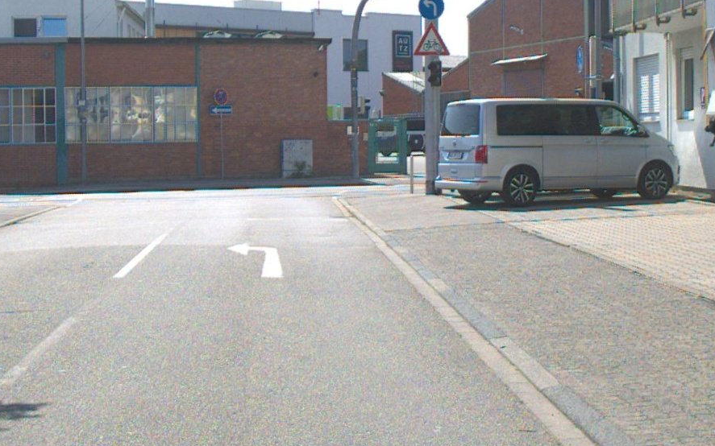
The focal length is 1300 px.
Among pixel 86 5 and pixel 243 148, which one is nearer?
pixel 243 148

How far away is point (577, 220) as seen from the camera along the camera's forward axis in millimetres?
20294

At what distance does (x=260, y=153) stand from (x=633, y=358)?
41.1 meters

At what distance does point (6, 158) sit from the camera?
4697 cm

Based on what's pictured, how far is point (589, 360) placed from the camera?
8818 mm

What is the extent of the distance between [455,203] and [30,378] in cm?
1770

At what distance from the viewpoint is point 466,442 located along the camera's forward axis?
6685 millimetres

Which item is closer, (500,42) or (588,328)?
(588,328)

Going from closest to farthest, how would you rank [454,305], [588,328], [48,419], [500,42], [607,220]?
1. [48,419]
2. [588,328]
3. [454,305]
4. [607,220]
5. [500,42]

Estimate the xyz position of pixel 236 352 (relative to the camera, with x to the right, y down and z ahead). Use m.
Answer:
(-0.86, 0.87, 9.23)

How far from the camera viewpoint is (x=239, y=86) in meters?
48.9

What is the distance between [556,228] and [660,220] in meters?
1.64

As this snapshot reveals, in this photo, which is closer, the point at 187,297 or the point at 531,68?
the point at 187,297

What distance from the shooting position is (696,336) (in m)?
9.44

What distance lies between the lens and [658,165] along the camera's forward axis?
25.5 m

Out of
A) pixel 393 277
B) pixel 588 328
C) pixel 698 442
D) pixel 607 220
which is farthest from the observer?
pixel 607 220

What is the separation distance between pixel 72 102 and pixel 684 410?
42.1m

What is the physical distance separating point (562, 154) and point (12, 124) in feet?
91.6

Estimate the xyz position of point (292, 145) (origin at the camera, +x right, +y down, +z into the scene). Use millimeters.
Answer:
(-2473, -2812, 49165)

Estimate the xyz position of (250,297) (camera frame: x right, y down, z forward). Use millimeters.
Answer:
(-1001, 662, 12178)

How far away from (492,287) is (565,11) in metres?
51.8

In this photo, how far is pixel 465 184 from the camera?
2423cm

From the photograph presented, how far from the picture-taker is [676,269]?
1313cm
